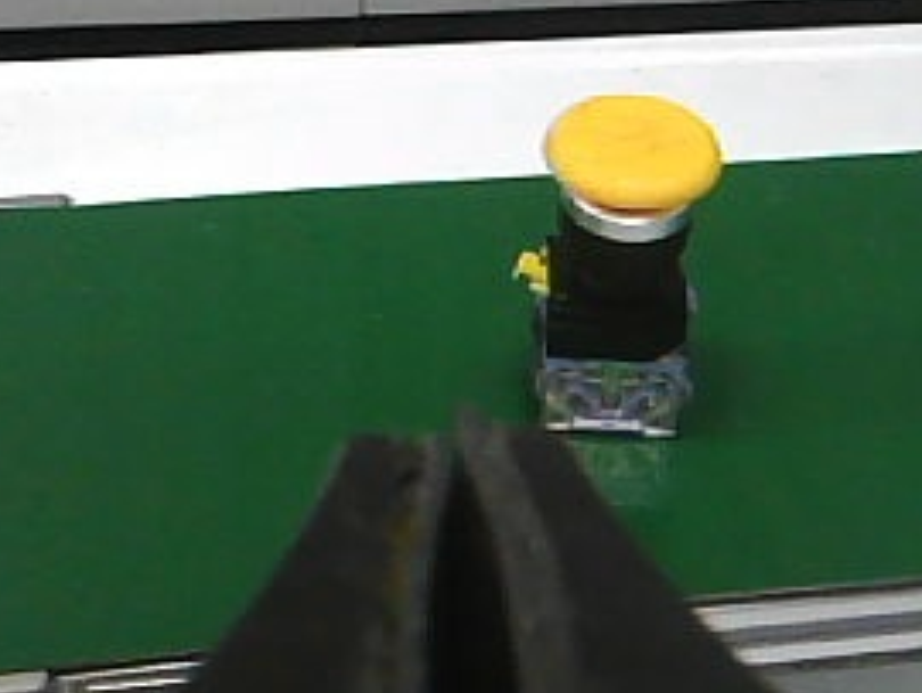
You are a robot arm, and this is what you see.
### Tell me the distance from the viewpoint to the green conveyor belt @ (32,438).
38.0 centimeters

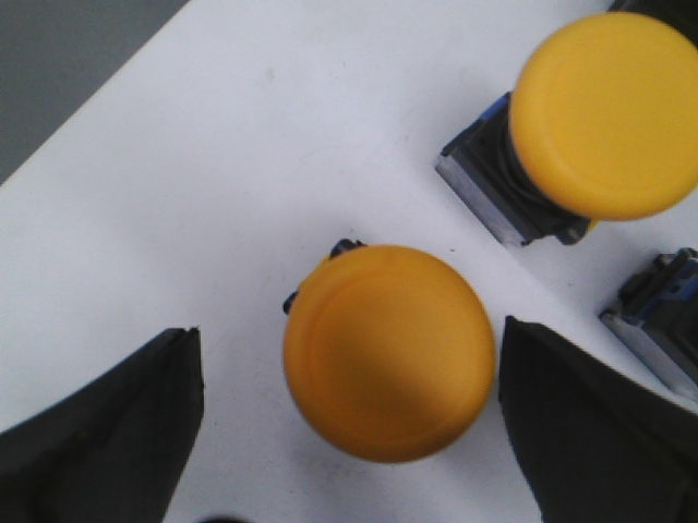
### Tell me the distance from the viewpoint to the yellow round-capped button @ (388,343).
9.4 centimeters

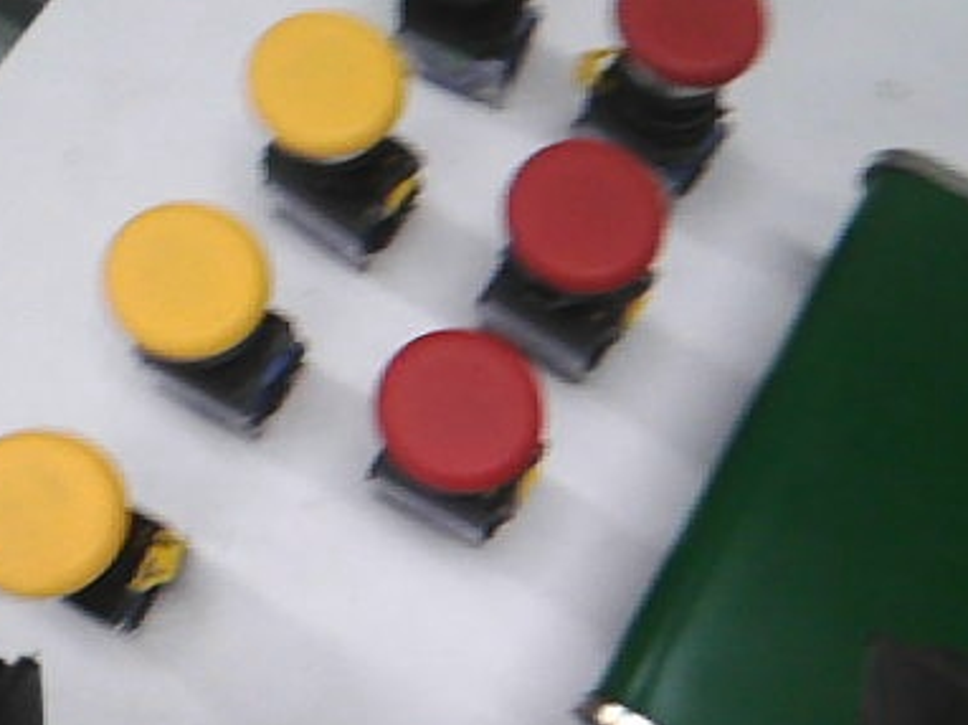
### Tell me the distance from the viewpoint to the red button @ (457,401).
27.3 centimeters

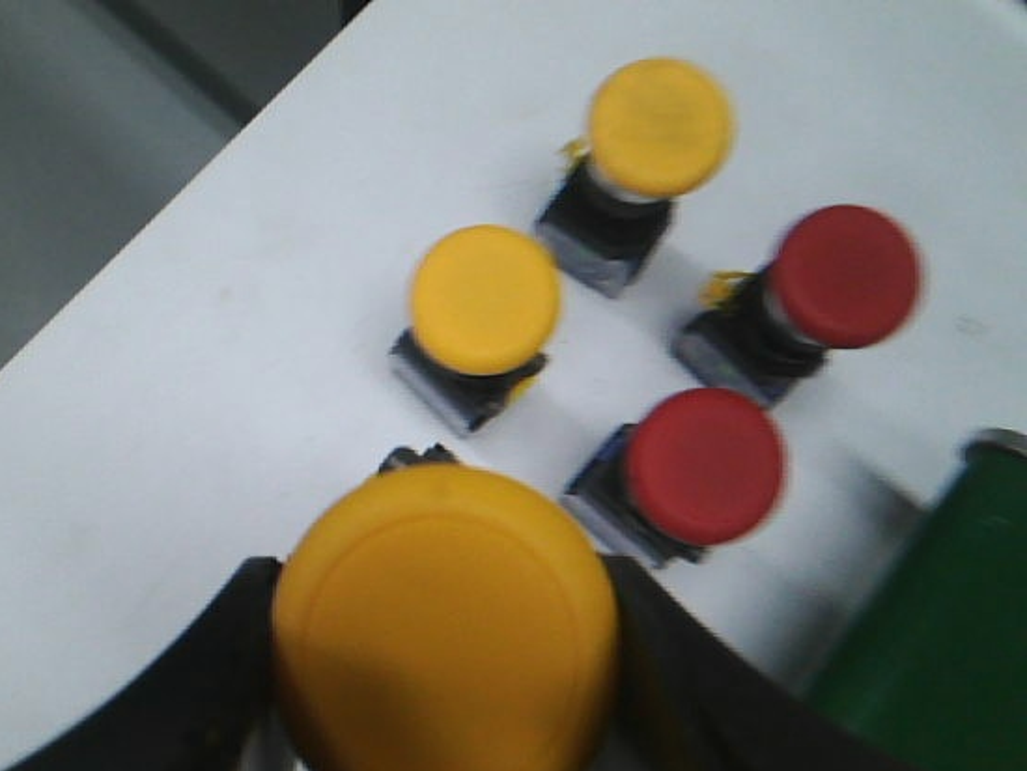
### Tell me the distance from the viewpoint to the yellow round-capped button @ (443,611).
10.0 centimeters

